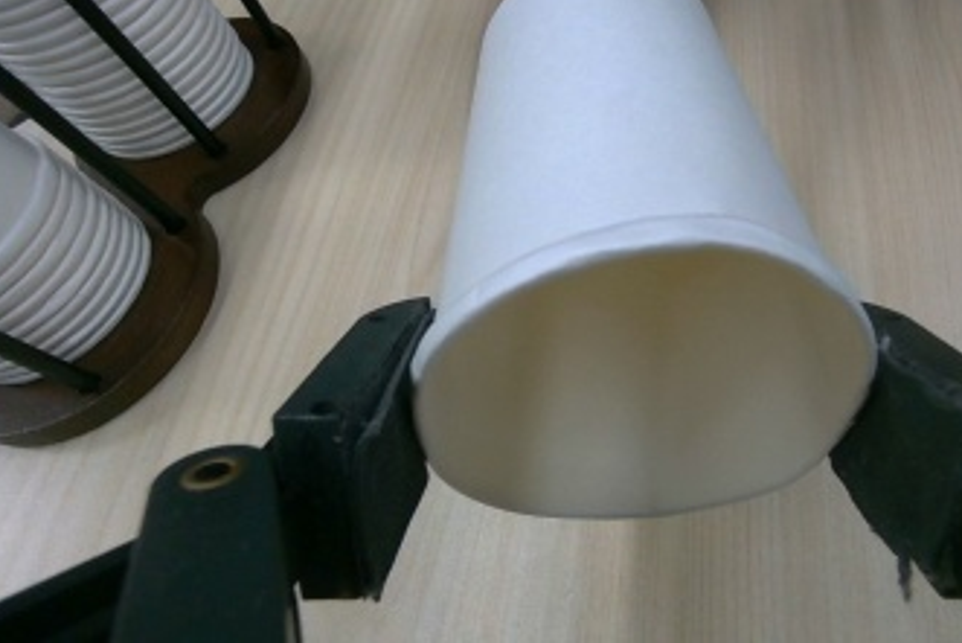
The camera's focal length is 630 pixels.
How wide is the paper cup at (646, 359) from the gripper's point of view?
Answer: 5.1 centimeters
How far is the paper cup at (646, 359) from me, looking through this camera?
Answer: 7.4 centimeters
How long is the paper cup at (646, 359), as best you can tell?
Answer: 7.6 centimeters
